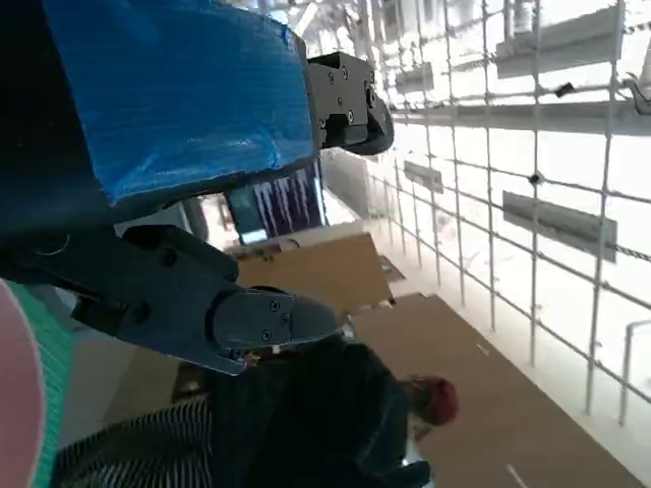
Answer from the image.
Between the spot at column 462, row 465 and the spot at column 608, row 392, the one that lies farther from the camera is the spot at column 608, row 392.
Between the spot at column 610, row 129 and the spot at column 455, row 31, the one that lies farther from the camera is the spot at column 455, row 31.
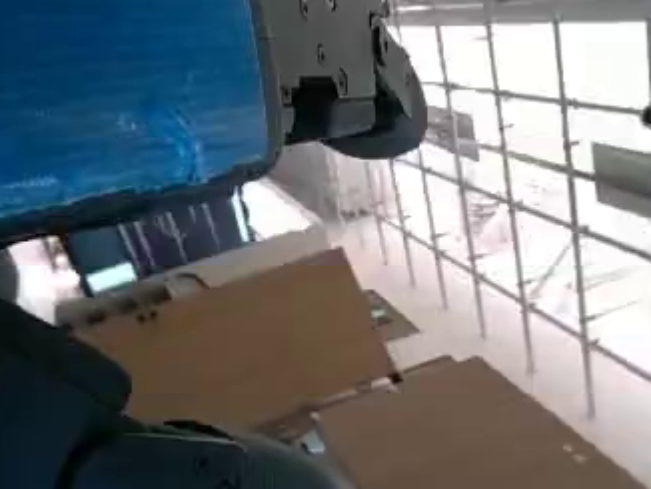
Between the spot at column 486, row 448 and the spot at column 544, row 48, the one that lies farther from the camera is the spot at column 544, row 48.
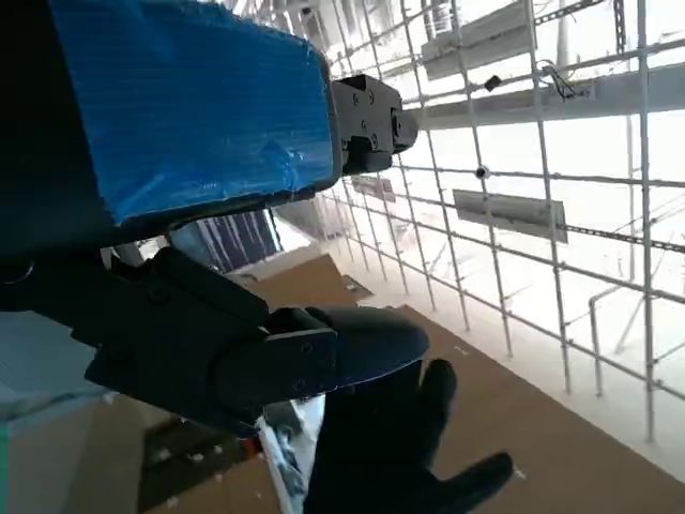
Between the spot at column 521, row 337 and the spot at column 563, row 245, the one that lies farther from the camera is the spot at column 521, row 337.
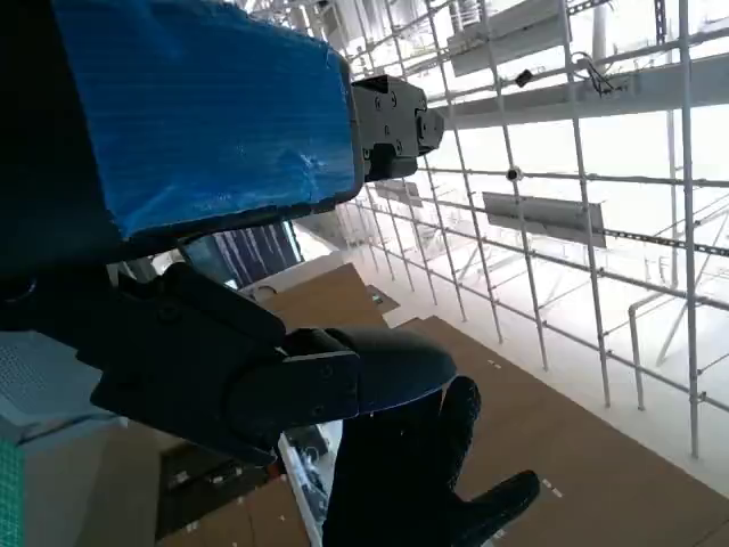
Between the spot at column 375, row 56 and the spot at column 726, row 156, the one that lies farther from the camera is the spot at column 375, row 56.
